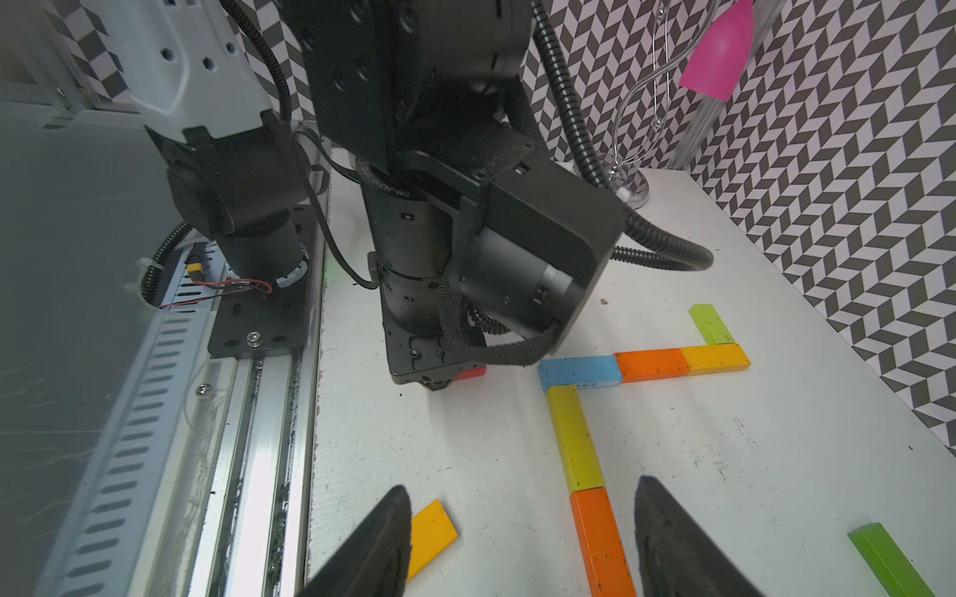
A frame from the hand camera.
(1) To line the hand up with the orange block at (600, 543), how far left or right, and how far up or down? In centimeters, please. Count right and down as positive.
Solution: (7.3, 17.5)
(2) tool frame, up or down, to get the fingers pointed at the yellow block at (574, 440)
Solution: down
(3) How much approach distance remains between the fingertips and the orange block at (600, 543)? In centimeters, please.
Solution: 9.3
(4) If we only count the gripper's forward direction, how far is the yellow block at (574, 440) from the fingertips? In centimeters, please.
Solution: 15.8
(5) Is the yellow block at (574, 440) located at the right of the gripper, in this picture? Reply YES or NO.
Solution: YES
